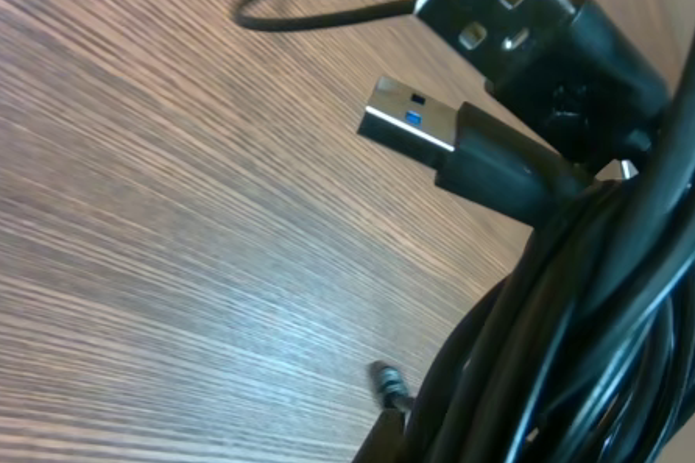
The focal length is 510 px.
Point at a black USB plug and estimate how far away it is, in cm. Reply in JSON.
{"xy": [496, 169], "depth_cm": 9.2}
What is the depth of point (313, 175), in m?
0.254
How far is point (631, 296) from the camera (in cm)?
7.3
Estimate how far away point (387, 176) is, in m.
0.291
